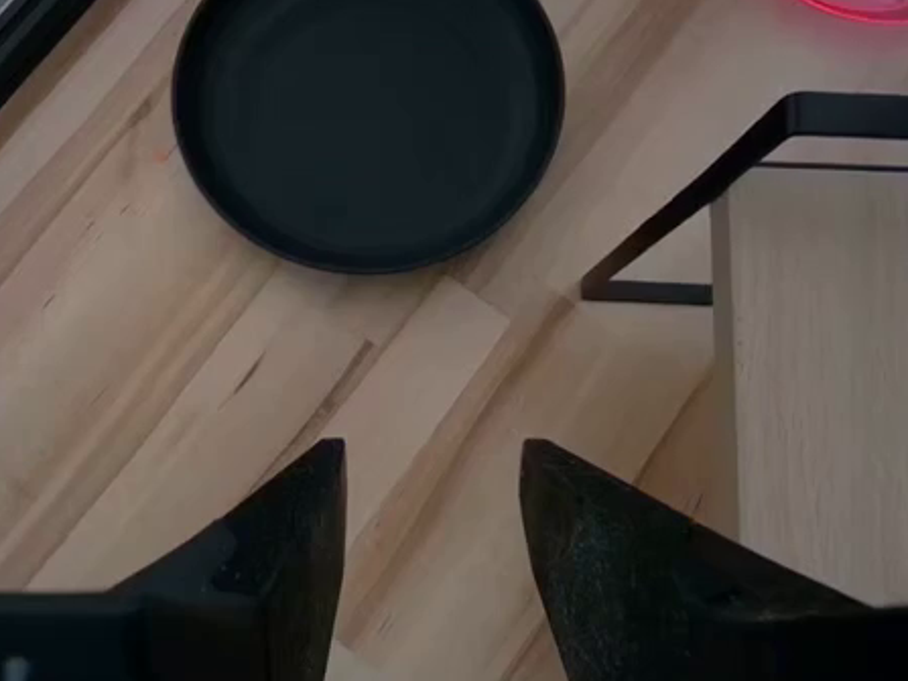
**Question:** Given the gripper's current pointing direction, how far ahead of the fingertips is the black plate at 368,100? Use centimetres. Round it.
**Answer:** Around 28 cm to go.

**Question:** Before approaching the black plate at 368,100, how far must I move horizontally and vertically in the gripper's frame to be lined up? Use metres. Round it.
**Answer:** The gripper should go 0.02 m left and 0.07 m up.

